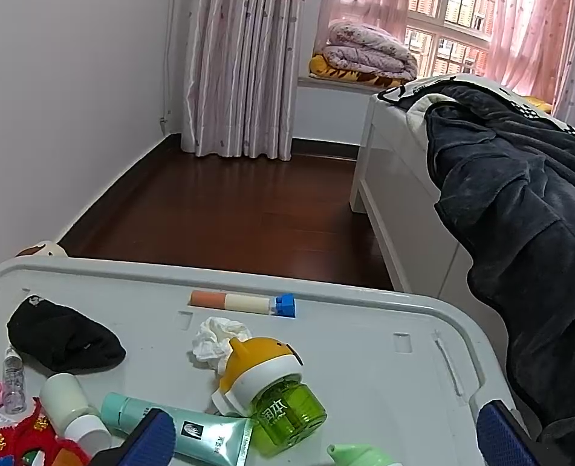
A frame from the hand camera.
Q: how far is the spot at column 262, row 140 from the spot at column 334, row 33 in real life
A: Measured point to point, the spot at column 334, row 33 and the spot at column 262, row 140 are 69.7 cm apart.
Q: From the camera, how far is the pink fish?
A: I can't answer that: there isn't a pink fish in the photo.
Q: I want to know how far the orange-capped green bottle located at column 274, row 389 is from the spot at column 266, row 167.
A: A string stretched from the orange-capped green bottle located at column 274, row 389 to the spot at column 266, row 167 would measure 169.1 cm.
